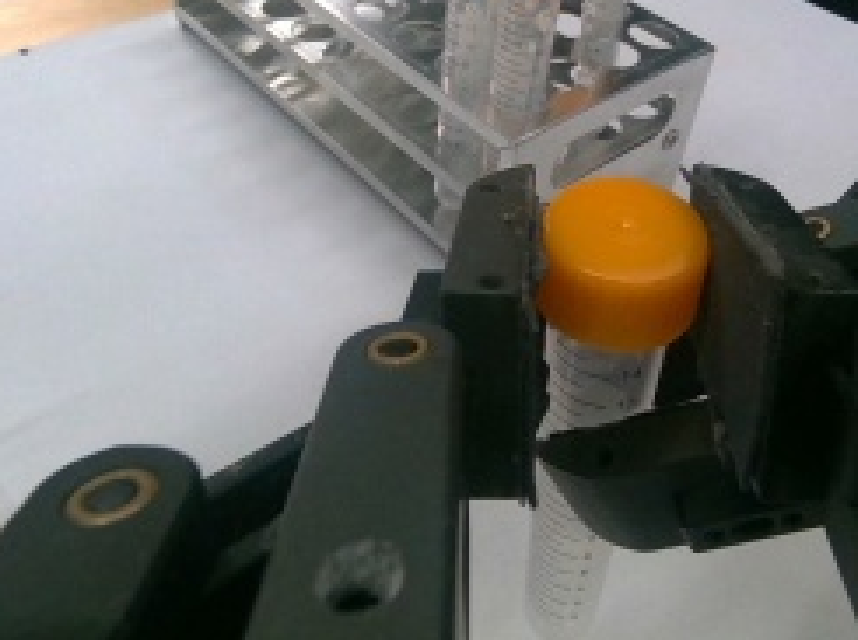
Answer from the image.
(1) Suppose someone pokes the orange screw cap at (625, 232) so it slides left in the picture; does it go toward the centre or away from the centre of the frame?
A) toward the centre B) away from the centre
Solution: A
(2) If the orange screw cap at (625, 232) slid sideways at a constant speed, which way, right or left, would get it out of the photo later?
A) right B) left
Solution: B
